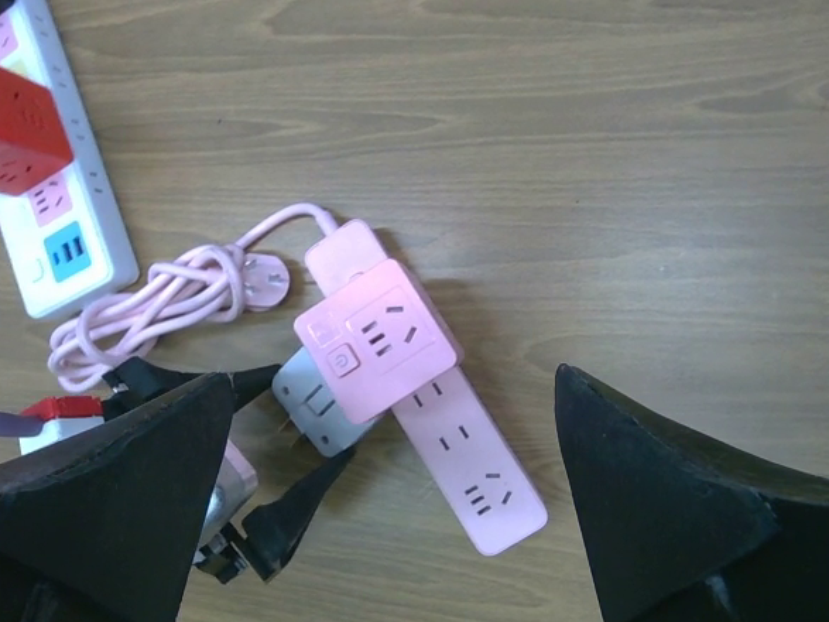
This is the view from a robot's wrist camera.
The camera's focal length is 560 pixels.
If each half of the frame held a separate inventory, which half's inventory, right or left, would be missing the red cube plug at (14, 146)?
right
Taking rightward in the camera view as positive, is the sideways position of the red cube plug minus that of the gripper positive or negative?
negative
Seen from the wrist camera, if the gripper carried a box over to the white power strip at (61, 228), which way would the gripper move, left or right?
left
If the gripper swept sideways toward the white power strip, which of its sides, left or right, would the gripper reach last, as seen from the camera?
left
